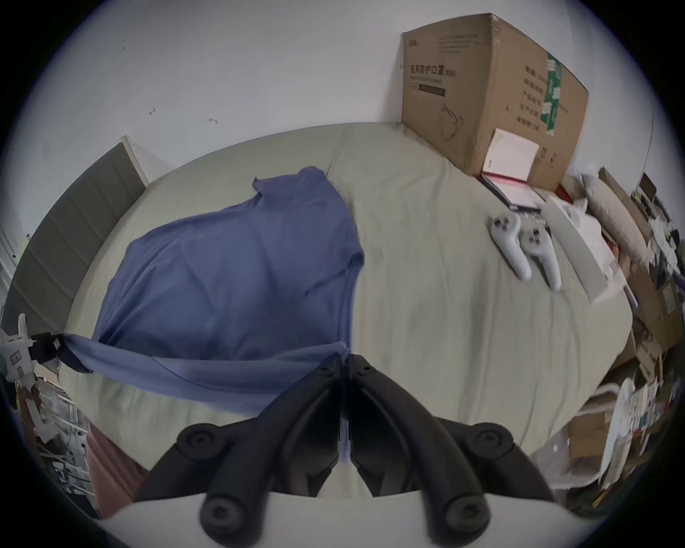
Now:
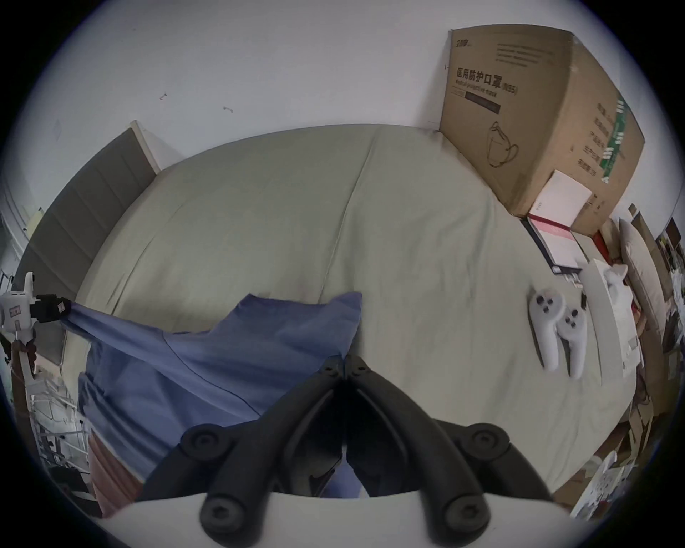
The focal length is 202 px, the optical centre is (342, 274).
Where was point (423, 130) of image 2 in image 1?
[387, 123]
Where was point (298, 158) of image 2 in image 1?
[280, 153]
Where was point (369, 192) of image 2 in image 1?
[342, 168]
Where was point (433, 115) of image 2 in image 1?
[394, 109]
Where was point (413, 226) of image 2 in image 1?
[380, 184]
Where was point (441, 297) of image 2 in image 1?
[407, 223]
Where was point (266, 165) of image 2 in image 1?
[254, 161]
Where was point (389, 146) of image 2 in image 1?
[357, 137]
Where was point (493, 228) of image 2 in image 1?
[448, 181]
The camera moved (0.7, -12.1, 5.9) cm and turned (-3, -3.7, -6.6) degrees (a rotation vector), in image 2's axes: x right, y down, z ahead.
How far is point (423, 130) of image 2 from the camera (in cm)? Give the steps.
Match in image 1: (387, 123)
Lens distortion: too large to triangulate
Estimated depth ≈ 65.1 cm
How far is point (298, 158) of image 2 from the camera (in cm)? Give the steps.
Match in image 1: (280, 153)
Lens distortion: too large to triangulate
Estimated depth ≈ 50.6 cm
